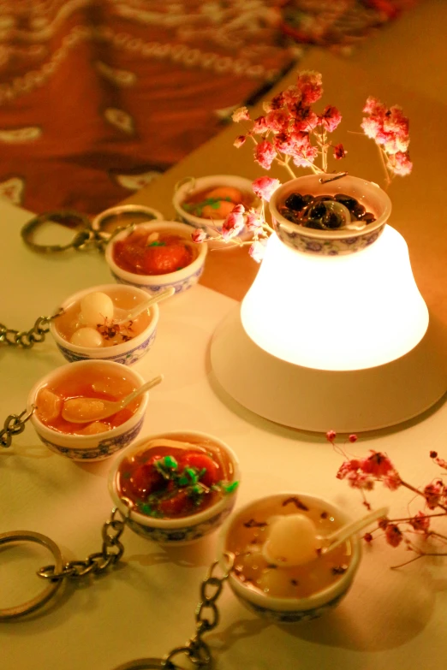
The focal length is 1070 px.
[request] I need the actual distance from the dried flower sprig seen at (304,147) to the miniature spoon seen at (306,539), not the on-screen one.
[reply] My estimate is 9.9 cm.
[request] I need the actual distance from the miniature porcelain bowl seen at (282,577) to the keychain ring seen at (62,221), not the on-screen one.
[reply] My estimate is 19.6 cm.
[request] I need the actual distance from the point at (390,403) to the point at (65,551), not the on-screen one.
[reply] My estimate is 8.9 cm.
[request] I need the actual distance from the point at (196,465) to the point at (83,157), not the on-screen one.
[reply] My estimate is 24.5 cm.
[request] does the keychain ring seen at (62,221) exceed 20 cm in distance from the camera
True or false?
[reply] true
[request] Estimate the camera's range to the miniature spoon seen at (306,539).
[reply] It's 22.0 cm away.
